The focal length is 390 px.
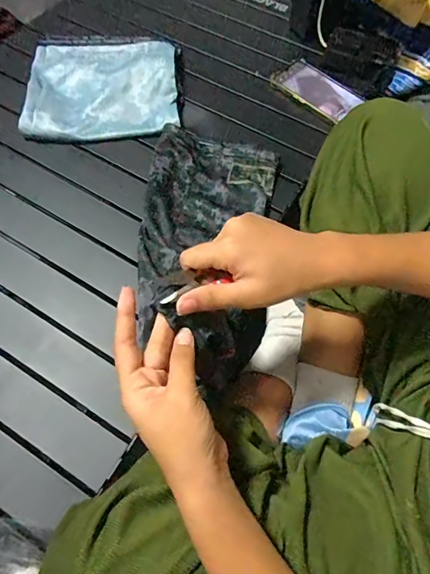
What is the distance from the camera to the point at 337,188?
437mm

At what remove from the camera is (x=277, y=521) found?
30.8 cm

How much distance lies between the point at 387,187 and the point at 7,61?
1464 millimetres

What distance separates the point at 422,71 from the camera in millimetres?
692

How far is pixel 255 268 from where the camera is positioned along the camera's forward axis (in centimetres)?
29.1

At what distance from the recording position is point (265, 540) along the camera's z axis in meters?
0.276

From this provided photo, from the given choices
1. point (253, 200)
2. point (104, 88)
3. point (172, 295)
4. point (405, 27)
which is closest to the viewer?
point (172, 295)

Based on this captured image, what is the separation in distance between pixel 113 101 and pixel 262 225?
1.409ft

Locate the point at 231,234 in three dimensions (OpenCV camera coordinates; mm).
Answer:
(13, -39, 292)

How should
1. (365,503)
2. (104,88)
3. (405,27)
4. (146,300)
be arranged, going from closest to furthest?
1. (365,503)
2. (146,300)
3. (104,88)
4. (405,27)

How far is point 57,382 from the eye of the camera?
1.425ft

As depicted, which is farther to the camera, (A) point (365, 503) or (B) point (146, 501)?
(A) point (365, 503)

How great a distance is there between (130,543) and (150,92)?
0.595 m

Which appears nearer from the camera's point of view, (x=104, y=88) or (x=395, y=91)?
(x=104, y=88)

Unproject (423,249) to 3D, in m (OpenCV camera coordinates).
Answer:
(0.168, -0.030, 0.316)

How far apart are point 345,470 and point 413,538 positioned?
2.84 inches

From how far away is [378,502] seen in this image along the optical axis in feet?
1.162

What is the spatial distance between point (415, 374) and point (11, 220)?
0.537 m

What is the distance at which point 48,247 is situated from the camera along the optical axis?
0.510m

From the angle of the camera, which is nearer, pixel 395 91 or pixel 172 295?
pixel 172 295

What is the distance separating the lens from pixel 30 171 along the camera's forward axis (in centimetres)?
55.9

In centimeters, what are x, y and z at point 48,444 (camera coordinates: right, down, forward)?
(-17.3, 16.3, 40.5)

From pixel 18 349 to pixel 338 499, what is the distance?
1.220 feet
